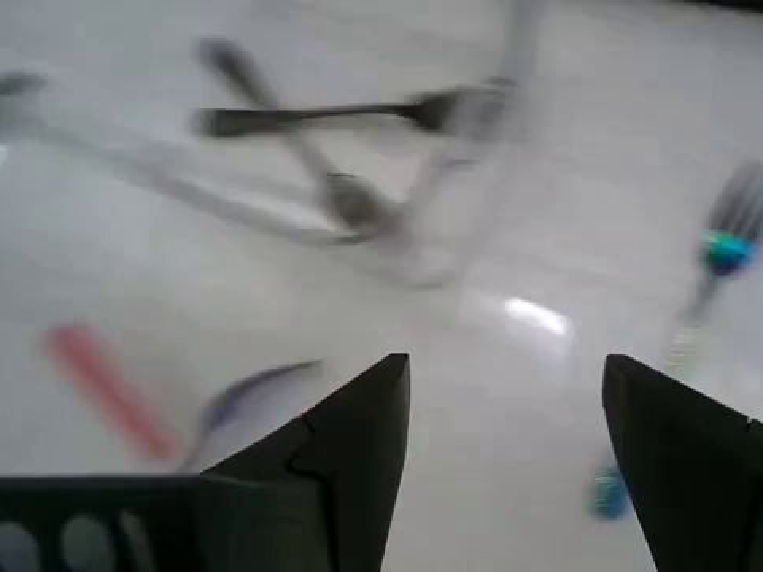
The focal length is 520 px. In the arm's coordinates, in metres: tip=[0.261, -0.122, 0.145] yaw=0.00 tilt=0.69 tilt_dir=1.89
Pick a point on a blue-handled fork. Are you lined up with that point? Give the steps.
Blue-handled fork: at (720, 251)
Spot straight below the gripper: (559, 412)
Offset right in the image: about 0.082 m
Offset up in the image: about 0.076 m
Image right, in the arm's axes = (cos(yaw), sin(yaw)) = (cos(0.00), sin(0.00)) = (1.000, 0.000)
Image up, in the arm's axes = (-sin(yaw), cos(yaw)) = (0.000, 1.000)
Move = offset right * image right + offset up * image up = 0.082 * (1.000, 0.000) + 0.076 * (0.000, 1.000) = (0.082, 0.076) m
Goal = tip + move = (0.261, -0.122) + (0.082, 0.076) = (0.343, -0.046) m
Distance to move = sqrt(0.082^2 + 0.076^2) = 0.112 m
Lined up (within 0.02 m)? 0.112 >= 0.02, so no
